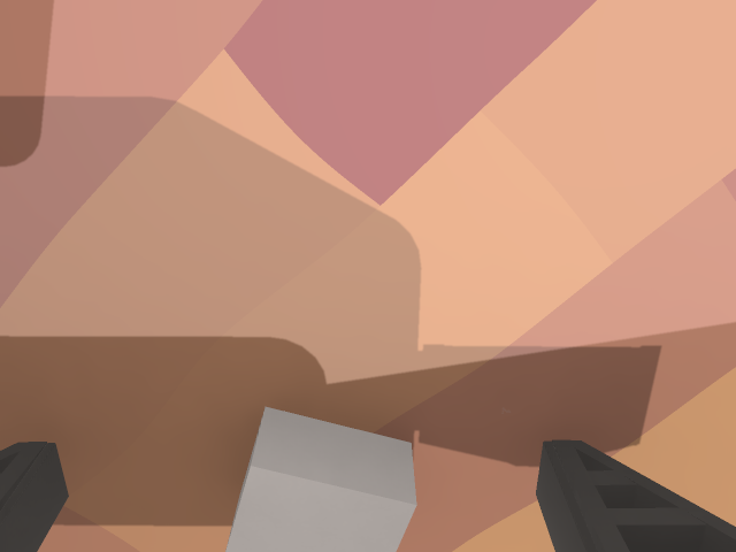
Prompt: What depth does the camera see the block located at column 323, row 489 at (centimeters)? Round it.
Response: About 10 centimetres.

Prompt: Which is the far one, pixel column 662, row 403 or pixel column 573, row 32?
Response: Looks like pixel column 662, row 403.

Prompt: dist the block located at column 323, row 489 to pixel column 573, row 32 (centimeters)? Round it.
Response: Roughly 7 centimetres in a straight line.

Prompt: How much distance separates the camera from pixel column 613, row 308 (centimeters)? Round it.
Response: About 10 centimetres from the camera.

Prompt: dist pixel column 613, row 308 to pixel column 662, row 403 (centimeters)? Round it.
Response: Just about 2 centimetres.

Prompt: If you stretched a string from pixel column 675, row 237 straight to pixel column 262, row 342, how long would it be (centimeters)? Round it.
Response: roughly 6 centimetres

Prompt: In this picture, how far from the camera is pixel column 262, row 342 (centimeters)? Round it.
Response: 10 centimetres, roughly.

